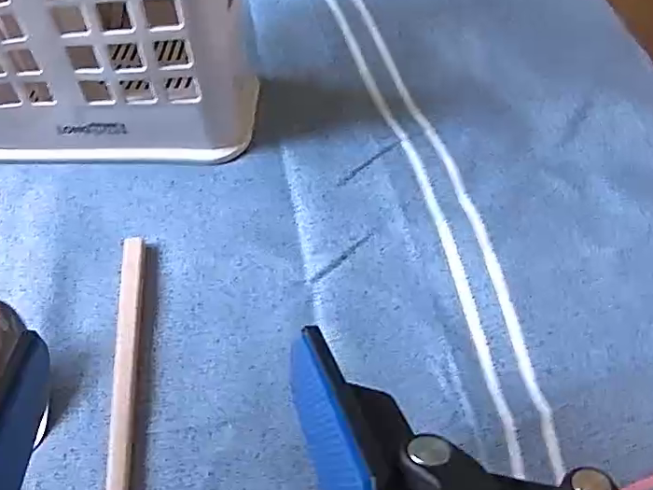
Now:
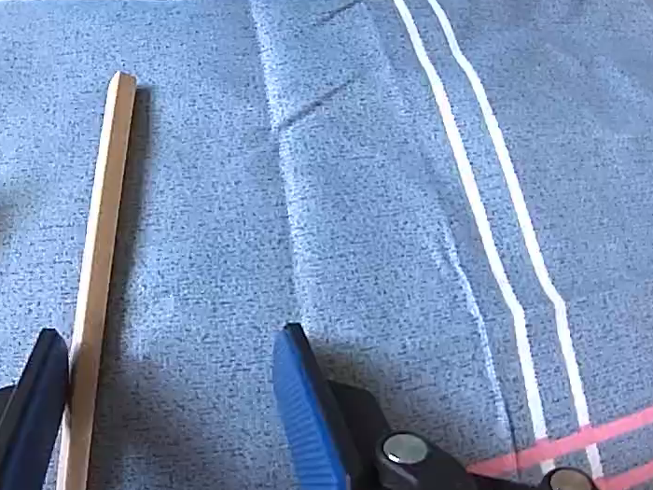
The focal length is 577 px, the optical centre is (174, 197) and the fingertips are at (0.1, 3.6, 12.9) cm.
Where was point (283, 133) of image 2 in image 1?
[315, 285]
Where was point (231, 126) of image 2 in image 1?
[273, 281]
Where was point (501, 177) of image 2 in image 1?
[498, 307]
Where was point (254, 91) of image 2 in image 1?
[290, 249]
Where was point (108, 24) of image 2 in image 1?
[165, 191]
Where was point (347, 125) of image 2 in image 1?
[368, 274]
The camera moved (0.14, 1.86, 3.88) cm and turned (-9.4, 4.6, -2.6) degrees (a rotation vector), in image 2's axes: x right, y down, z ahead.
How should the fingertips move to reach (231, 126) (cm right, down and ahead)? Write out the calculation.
In image 1: (273, 281)
Lens distortion: small
Without the rotation = (273, 281) rotated by (9.4, -4.6, 2.6) degrees = (223, 189)
Parallax in y = 189 - 126 = 63 px
Pixels from centre = 189 - 197 = -8 px
Depth = (focal length × move down - pixels from centre × move ahead) / parallax = (577 × 1.86 - (-8) × 3.88) / 63 = (1073.22 - (-31.04)) / 63 = 1104.26 / 63 = 17.5 cm
Right of the camera = (x - centre x) × depth / focal length = (231 - 174) × 17.5 / 577 = 1.7 cm
Down from the camera = (y - centre y) × depth / focal length = (126 - 197) × 17.5 / 577 = -2.2 cm
From the fingertips = (right, down, depth) - fingertips = (1.7, -2.2, 17.5) - (0.1, 3.6, 12.9) = (1.6, -5.8, 4.6) cm
Between the fingers? no
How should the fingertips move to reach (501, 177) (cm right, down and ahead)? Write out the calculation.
In image 1: (498, 307)
Lens distortion: too large to triangulate
Depth ≈ 14.8 cm
Right of the camera ≈ 9.5 cm
Down from the camera ≈ -0.6 cm
From the fingertips = (right, down, depth) - fingertips = (9.5, -0.6, 14.8) - (0.1, 3.6, 12.9) = (9.4, -4.2, 1.9) cm
Between the fingers? no
